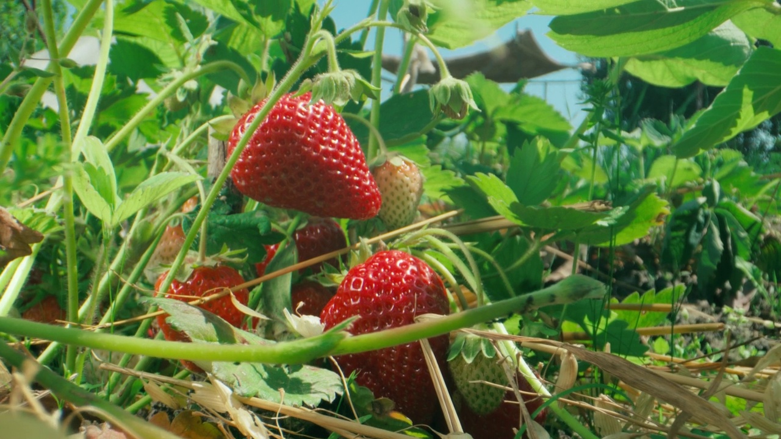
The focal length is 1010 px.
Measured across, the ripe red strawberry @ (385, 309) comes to 3.2cm.
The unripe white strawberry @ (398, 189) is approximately 1.3cm in width.
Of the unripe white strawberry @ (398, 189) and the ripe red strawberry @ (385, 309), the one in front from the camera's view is the ripe red strawberry.
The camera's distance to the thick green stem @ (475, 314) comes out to 18.0cm.
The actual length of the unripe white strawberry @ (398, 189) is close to 2.2cm.
